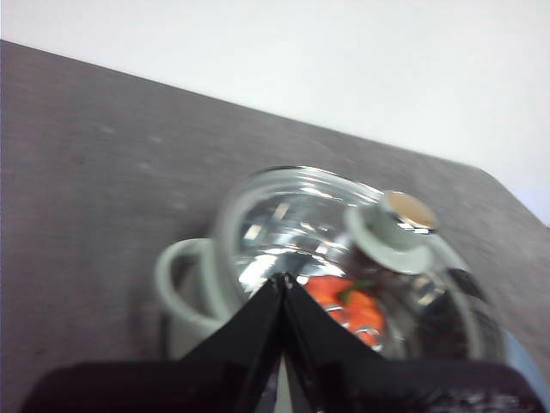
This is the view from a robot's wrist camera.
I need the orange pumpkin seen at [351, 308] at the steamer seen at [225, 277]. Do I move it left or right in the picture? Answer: left
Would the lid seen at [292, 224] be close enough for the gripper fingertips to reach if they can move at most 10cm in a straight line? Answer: no
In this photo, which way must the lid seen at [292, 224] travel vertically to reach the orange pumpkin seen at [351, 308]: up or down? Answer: down
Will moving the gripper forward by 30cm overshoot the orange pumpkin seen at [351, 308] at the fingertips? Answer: yes
